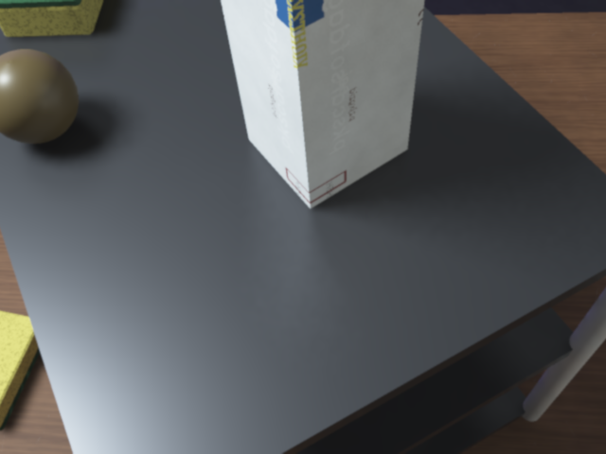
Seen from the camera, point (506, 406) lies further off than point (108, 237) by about 22.8 centimetres.
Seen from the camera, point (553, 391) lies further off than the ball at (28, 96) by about 16.2 centimetres.
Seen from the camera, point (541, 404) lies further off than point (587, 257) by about 21.8 centimetres.
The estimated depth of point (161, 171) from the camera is 38.2 centimetres.
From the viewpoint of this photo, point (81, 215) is 36.8 centimetres away.
